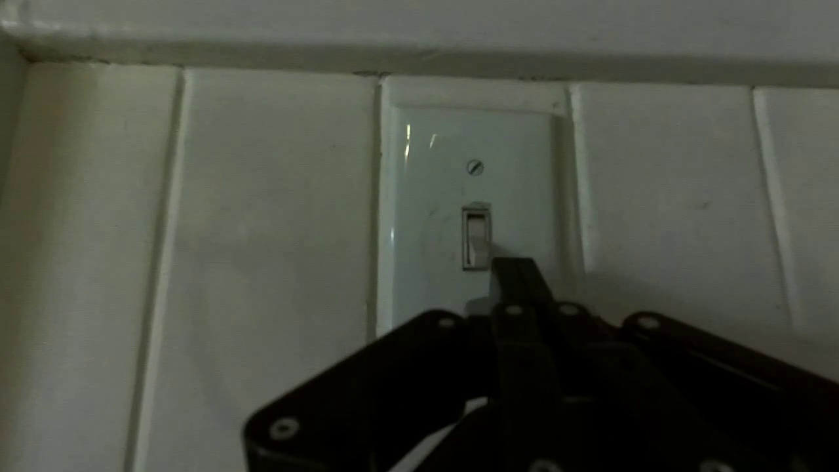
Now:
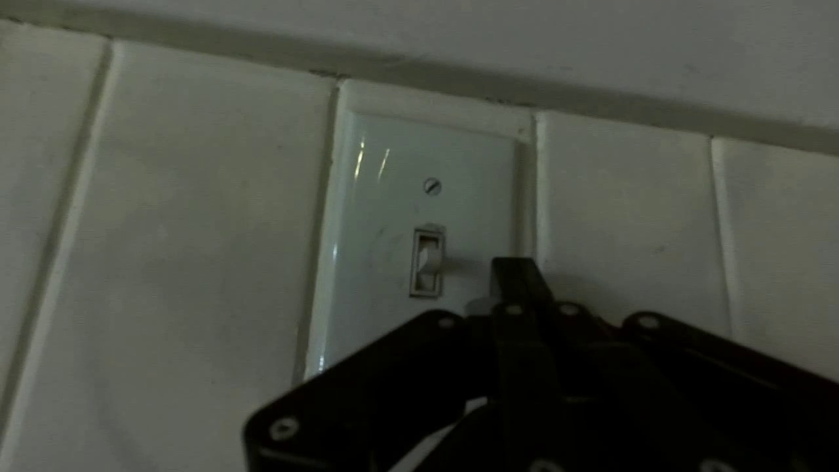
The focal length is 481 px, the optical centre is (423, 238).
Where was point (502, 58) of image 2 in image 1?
[531, 38]
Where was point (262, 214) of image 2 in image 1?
[325, 208]
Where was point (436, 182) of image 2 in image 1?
[479, 163]
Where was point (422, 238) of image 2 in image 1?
[470, 216]
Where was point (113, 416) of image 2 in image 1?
[222, 389]
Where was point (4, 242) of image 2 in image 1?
[120, 251]
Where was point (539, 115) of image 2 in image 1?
[572, 88]
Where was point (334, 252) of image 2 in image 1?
[391, 235]
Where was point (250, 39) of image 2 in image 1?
[299, 51]
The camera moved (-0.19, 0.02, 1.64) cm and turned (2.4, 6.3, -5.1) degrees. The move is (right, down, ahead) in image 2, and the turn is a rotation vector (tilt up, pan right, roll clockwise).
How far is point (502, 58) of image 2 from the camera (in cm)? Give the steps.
In image 1: (531, 38)
Lens distortion: small
Corrected for the turn = (531, 38) rotated by (-2.4, -6.3, 5.1) degrees = (491, 73)
Disparity in y = 73 − 58 = 15 px
Pixels from centre = 73 − 238 = -165 px
Depth = (focal length × move down − pixels from centre × move ahead) ÷ disparity = (481 × 0.02 − (-165) × 1.64) ÷ 15 = (9.62 − (-270.6)) ÷ 15 = 280.22 ÷ 15 = 18.7 cm
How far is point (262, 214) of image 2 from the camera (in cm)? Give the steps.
In image 1: (325, 208)
Lens distortion: small
Corrected for the turn = (325, 208) rotated by (-2.4, -6.3, 5.1) degrees = (271, 216)
Disparity in x = 271 − 262 = 9 px, too small to triangulate
Depth ≈ 17.1 cm
